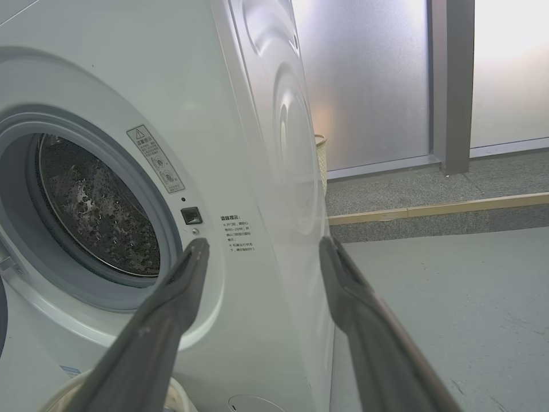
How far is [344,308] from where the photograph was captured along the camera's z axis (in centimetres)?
8.5

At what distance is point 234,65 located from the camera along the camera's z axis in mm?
255

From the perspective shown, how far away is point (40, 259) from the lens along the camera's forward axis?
0.467 m

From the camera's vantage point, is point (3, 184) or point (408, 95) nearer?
point (3, 184)

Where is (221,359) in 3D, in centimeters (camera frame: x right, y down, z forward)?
(-8.3, 23.9, 43.6)

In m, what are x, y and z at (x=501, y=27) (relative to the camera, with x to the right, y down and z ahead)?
(0.765, -0.601, 0.934)

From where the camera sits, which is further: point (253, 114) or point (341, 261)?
point (253, 114)

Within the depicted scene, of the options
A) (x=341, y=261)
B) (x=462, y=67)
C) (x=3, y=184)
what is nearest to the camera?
(x=341, y=261)

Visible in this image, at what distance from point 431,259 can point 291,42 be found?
0.742m

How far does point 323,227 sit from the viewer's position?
2.291 ft

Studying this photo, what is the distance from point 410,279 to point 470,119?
62.6cm

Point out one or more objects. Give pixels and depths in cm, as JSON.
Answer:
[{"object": "machine", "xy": [128, 68], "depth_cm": 25.9}]

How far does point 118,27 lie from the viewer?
0.245 metres

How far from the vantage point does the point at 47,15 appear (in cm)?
25.4

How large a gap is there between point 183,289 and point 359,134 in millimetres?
1220

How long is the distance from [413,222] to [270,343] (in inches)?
29.99

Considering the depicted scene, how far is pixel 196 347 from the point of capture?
43.6 centimetres

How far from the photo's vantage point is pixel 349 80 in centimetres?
110.4
